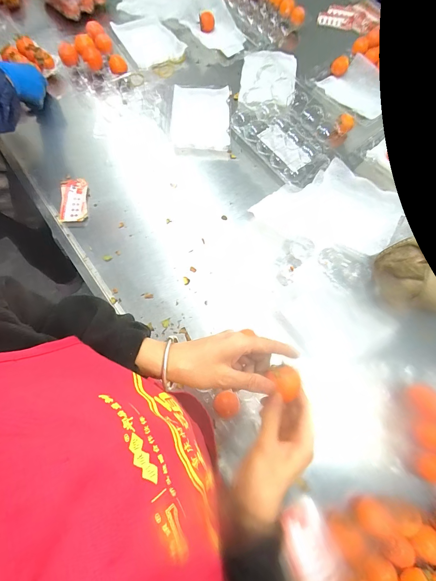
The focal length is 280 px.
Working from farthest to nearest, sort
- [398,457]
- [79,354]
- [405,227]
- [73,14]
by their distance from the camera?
1. [73,14]
2. [405,227]
3. [398,457]
4. [79,354]

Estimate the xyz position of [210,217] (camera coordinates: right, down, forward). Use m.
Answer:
(-0.018, -0.163, 0.629)

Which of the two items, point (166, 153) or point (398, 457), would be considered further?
point (166, 153)

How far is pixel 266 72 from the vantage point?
0.589 meters

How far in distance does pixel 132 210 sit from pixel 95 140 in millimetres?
186

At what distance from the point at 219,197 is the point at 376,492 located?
2.052ft

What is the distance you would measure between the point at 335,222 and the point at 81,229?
21.54 inches

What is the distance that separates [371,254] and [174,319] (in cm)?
41.4

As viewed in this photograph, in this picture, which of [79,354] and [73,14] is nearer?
[79,354]

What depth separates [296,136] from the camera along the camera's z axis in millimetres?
596

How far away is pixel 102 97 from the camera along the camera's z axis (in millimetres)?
712

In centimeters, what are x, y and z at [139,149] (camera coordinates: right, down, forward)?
(-18.5, -33.4, 66.7)

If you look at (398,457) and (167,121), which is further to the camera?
(167,121)

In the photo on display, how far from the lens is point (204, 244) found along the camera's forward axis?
24.01 inches

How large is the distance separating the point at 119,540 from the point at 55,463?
0.055 m

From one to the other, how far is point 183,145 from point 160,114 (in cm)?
11.3

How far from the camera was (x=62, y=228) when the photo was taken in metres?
0.611

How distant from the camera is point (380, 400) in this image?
498 millimetres

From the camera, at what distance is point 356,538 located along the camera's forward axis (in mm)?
439

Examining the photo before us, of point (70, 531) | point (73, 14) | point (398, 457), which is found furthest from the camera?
point (73, 14)

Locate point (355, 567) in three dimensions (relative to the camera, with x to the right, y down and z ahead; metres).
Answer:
(0.205, 0.413, 0.421)

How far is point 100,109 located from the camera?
27.36 inches

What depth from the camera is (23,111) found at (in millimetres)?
721
